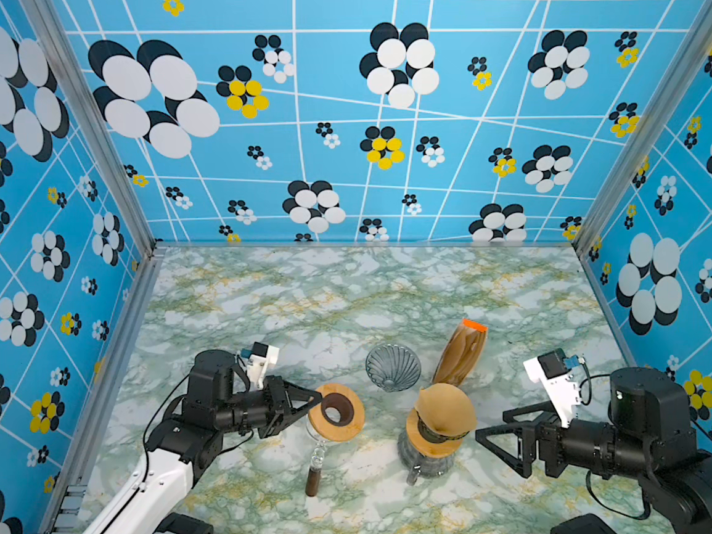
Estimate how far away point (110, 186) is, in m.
1.078
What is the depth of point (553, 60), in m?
0.895
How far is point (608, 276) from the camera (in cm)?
116.6
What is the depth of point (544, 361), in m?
0.582
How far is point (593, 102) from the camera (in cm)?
96.1
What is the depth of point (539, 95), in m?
0.947
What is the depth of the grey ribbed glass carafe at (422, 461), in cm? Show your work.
True size ≈ 9.4 cm
Edge pixels: (397, 450), (446, 472)
Size in the image = √((446 − 397)² + (472 − 450)²) = 54 px
Focal length ≈ 450 px
Distance = focal length × true size / size in the image = 450 × 9.4 / 54 = 78.3 cm
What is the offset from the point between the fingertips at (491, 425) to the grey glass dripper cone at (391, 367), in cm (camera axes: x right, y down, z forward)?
-10.4, -2.6, 31.0
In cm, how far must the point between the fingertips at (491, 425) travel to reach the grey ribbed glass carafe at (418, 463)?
20.2
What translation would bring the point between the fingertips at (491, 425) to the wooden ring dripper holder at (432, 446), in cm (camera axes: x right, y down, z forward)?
-5.4, 8.0, 13.8
